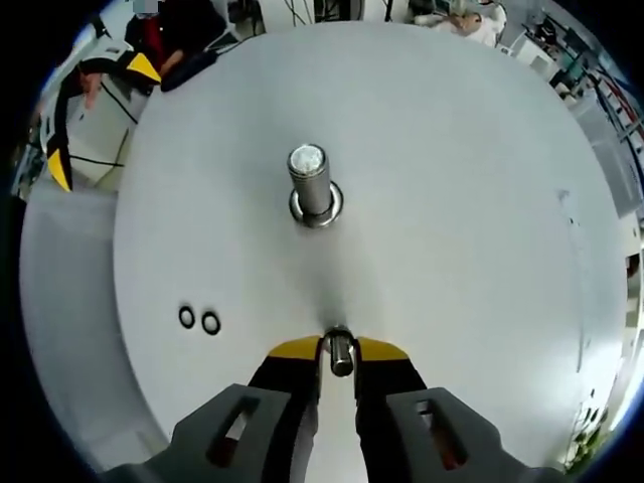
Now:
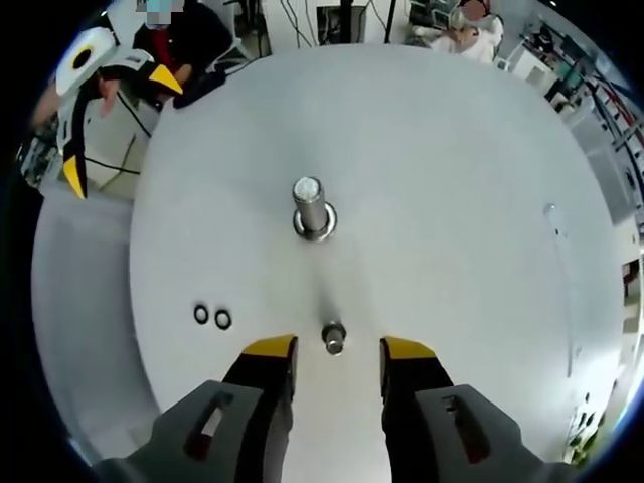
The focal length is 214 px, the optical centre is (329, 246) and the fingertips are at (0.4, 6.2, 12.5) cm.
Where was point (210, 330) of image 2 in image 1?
[197, 335]
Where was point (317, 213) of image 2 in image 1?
[320, 192]
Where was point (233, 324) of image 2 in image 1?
[222, 329]
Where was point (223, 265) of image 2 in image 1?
[210, 259]
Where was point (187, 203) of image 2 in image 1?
[172, 191]
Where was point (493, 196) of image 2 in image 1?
[504, 182]
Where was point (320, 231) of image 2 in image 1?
[323, 215]
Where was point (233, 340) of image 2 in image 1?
[225, 346]
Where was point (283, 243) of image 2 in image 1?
[278, 232]
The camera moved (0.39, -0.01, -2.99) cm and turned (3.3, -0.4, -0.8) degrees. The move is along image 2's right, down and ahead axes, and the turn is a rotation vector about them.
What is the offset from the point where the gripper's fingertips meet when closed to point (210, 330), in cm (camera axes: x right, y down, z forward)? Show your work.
Match in image 1: (197, 335)
Lens distortion: too large to triangulate
Estimated depth: about 16.4 cm
Right of the camera: about -10.8 cm
Down from the camera: about 7.7 cm
Offset = (right, down, depth) - fingertips = (-10.8, 7.7, 16.4) - (0.4, 6.2, 12.5) = (-11.2, 1.5, 3.9) cm
Between the fingers? no
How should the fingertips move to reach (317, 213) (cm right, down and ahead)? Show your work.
Match in image 1: (320, 192)
Lens distortion: small
Corrected for the turn = (320, 192) rotated by (-3.3, 0.4, 0.8) degrees = (322, 205)
Shift in y = 205 - 213 = -8 px, too small to triangulate
Estimated depth: about 14.0 cm
Right of the camera = (x - centre x) * depth / focal length = (317 - 329) * 14.0 / 214 = -0.8 cm
Down from the camera = (y - centre y) * depth / focal length = (213 - 246) * 14.0 / 214 = -2.2 cm
Offset = (right, down, depth) - fingertips = (-0.8, -2.2, 14.0) - (0.4, 6.2, 12.5) = (-1.2, -8.4, 1.5) cm
Between the fingers? no
